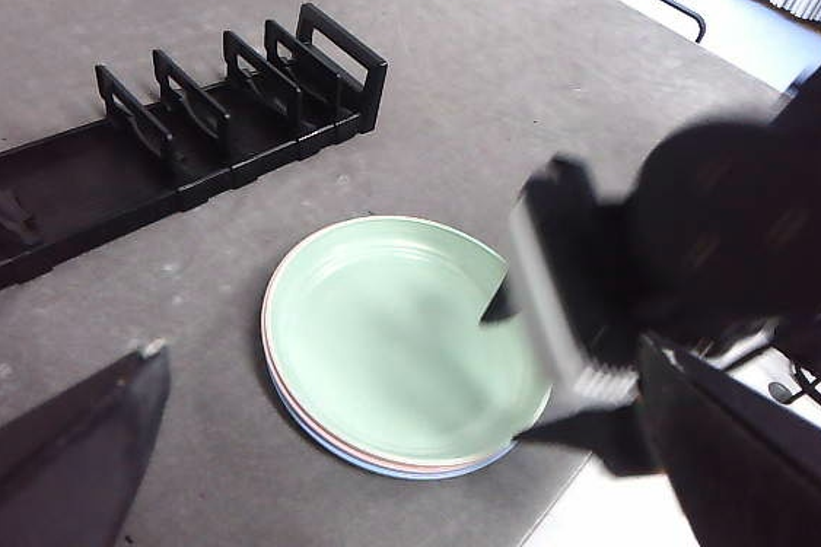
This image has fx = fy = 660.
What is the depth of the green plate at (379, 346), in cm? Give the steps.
Actual span ≈ 19.1 cm
Edges: (354, 221), (443, 465)
Span in the image = sqrt((443 - 354)^2 + (465 - 221)^2) = 260 px
Depth = focal length * actual span / span in the image = 660 * 19.1 / 260 = 48.5 cm
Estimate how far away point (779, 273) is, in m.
0.20
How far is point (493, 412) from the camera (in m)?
0.46
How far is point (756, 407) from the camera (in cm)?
9.1
